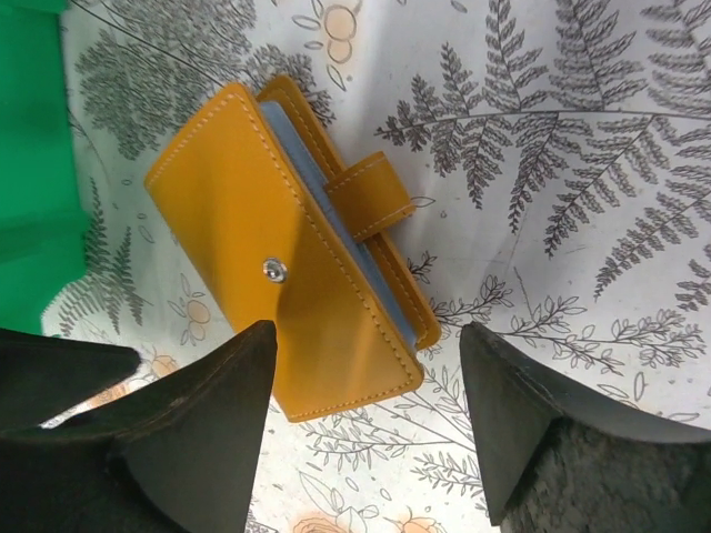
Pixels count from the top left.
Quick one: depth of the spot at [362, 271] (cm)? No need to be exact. 14 centimetres
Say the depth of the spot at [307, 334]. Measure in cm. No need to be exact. 16 centimetres
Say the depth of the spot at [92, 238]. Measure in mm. 231 millimetres
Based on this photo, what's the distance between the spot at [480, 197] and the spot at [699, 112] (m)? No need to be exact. 0.06 metres
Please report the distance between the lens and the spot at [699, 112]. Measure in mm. 115 millimetres
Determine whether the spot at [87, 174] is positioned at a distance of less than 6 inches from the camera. No
